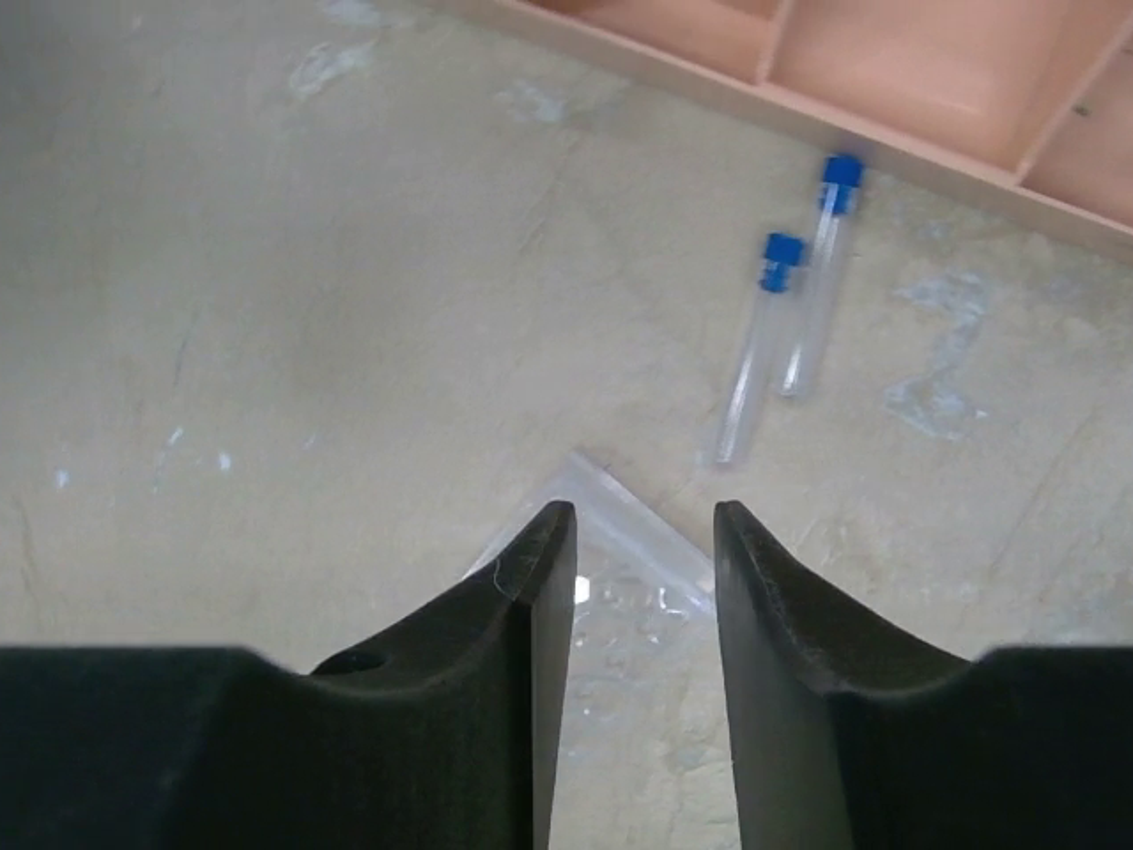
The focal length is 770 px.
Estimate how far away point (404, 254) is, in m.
0.279
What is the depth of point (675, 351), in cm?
27.9
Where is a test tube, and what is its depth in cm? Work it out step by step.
Location: (781, 247)
Edge pixels: (730, 464), (790, 236)
Apparent size = sqrt((790 - 730)**2 + (464 - 236)**2) = 236 px
Actual size ~ 8.3 cm
Distance = focal length * actual size / apparent size = 770 * 8.3 / 236 = 27.1 cm
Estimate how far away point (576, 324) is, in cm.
28.0
